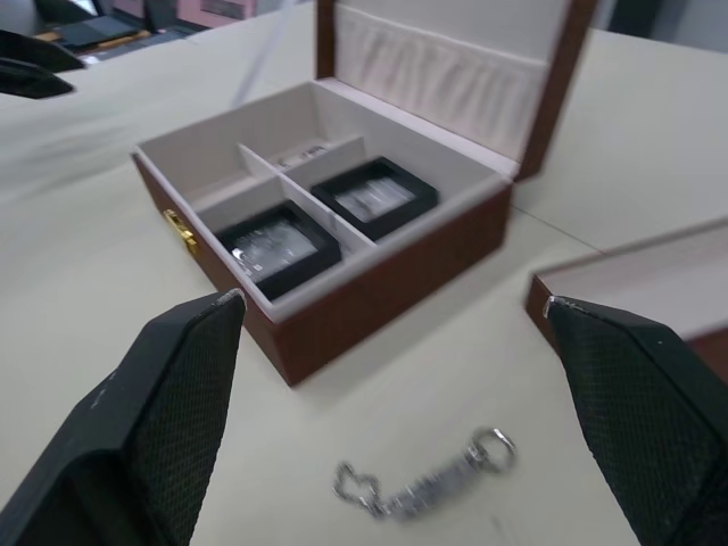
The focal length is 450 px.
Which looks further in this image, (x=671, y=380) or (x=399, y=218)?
(x=399, y=218)

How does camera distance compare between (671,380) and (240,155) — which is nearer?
(671,380)

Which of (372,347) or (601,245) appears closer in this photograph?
(372,347)

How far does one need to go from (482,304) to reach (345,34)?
0.867 ft

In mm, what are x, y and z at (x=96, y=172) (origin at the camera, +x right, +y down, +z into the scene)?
(-257, -96, 425)

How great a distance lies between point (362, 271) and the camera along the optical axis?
22.5 cm

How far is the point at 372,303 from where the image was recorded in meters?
0.242

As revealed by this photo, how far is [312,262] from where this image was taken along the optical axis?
281mm

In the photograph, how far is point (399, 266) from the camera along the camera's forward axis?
24.1 cm

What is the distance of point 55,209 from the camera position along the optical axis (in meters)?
0.384

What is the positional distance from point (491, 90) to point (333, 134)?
0.161m

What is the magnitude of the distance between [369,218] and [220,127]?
15.7 cm

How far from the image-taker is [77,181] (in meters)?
0.417

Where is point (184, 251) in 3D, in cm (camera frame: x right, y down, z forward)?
(-13.2, -1.4, 32.8)

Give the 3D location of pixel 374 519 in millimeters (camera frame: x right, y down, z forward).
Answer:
(5, 105, 187)

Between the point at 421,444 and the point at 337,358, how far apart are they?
0.215 ft

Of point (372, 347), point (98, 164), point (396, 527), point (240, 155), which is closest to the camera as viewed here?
point (396, 527)

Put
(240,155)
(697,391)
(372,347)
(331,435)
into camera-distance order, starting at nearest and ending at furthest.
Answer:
(697,391) → (331,435) → (372,347) → (240,155)

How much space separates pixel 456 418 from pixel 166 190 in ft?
0.741

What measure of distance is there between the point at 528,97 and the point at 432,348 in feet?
0.523

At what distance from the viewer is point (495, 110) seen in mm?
284

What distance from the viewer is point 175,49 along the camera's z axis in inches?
26.65

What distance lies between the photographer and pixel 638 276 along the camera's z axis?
0.877ft
